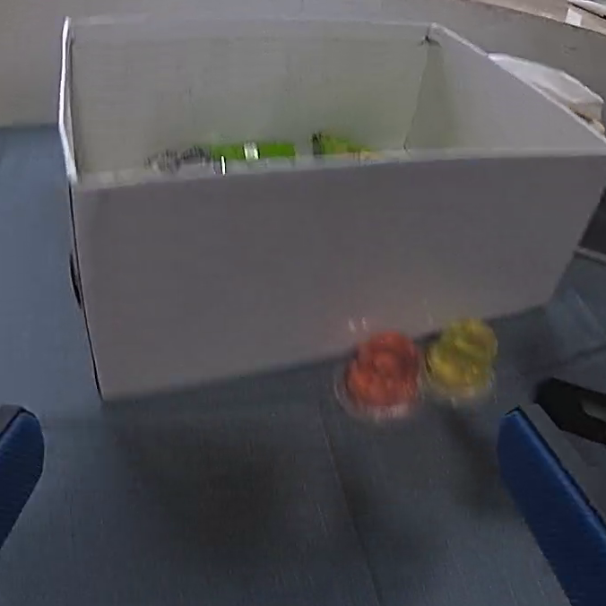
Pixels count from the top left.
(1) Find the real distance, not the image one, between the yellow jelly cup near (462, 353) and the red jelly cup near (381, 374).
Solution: Approximately 4.7cm
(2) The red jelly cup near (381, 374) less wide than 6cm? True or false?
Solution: True
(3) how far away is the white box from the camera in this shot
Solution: Approximately 22.9cm
